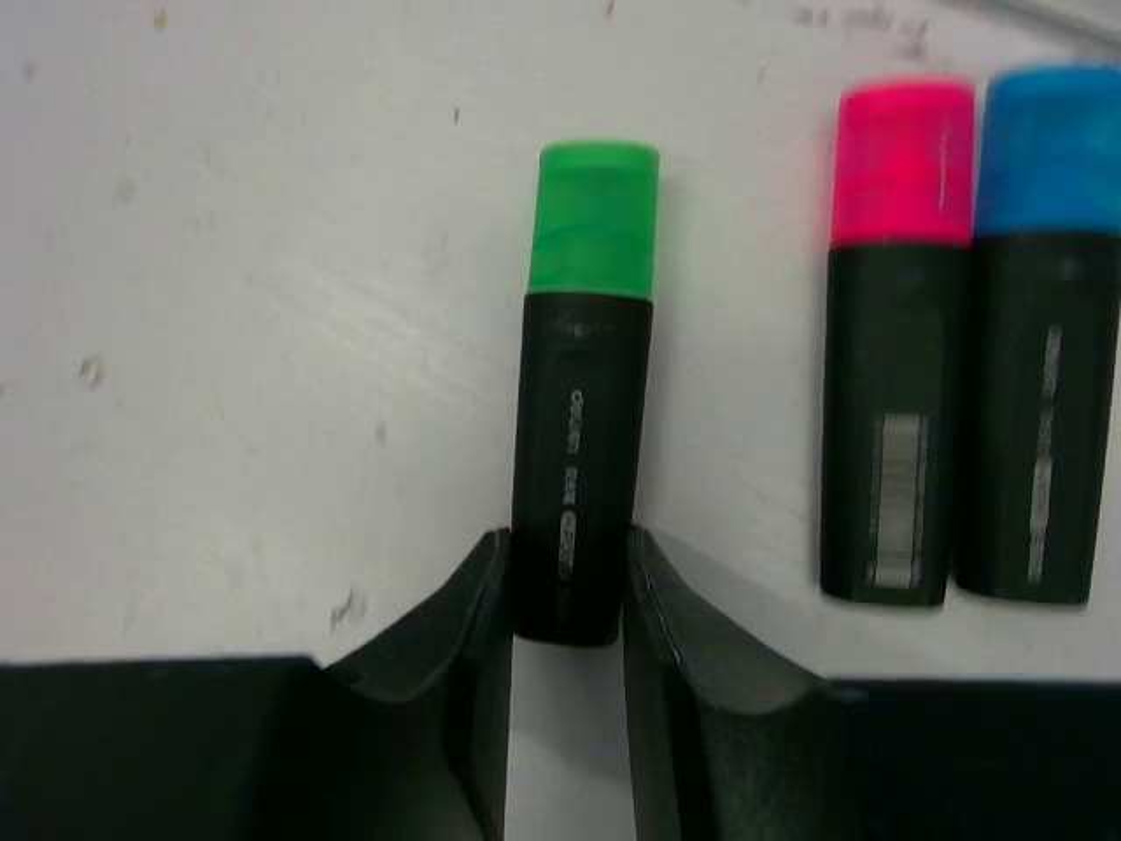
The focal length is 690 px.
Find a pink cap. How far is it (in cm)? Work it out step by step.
Position in the image: (902, 158)
Endpoints: (902, 77), (902, 242)
Span in pixels = 242 - 77 = 165 px
Real span ≈ 3.3 cm
Depth = focal length × real span / span in pixels = 690 × 3.3 / 165 = 13.8 cm
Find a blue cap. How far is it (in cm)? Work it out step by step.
Position in the image: (1051, 148)
Endpoints: (1048, 67), (1048, 230)
Span in pixels = 230 - 67 = 163 px
Real span ≈ 3.3 cm
Depth = focal length × real span / span in pixels = 690 × 3.3 / 163 = 14.0 cm
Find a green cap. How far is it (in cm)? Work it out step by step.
Position in the image: (596, 214)
Endpoints: (590, 293), (599, 141)
Span in pixels = √((599 - 590)² + (293 - 141)²) = 152 px
Real span ≈ 3.1 cm
Depth = focal length × real span / span in pixels = 690 × 3.1 / 152 = 14.1 cm
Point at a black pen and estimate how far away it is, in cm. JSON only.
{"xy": [573, 456], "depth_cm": 13.6}
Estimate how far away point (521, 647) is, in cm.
15.5
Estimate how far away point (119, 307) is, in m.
0.171
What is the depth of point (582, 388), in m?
0.136
